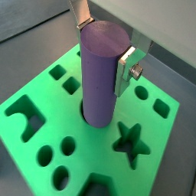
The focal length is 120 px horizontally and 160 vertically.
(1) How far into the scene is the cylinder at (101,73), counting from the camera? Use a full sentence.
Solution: The distance from the camera to the cylinder at (101,73) is 0.117 m.
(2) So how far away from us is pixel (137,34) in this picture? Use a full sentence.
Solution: The estimated depth of pixel (137,34) from the camera is 0.098 m.
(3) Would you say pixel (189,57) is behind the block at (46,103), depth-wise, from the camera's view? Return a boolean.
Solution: False
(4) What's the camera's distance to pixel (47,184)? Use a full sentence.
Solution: From the viewpoint of this photo, pixel (47,184) is 0.143 m away.
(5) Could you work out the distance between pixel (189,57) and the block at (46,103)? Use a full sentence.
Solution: Measured in 3D, the distance from pixel (189,57) to the block at (46,103) is 0.190 m.
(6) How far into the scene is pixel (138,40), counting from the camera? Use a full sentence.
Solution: The range from the camera to pixel (138,40) is 0.098 m.
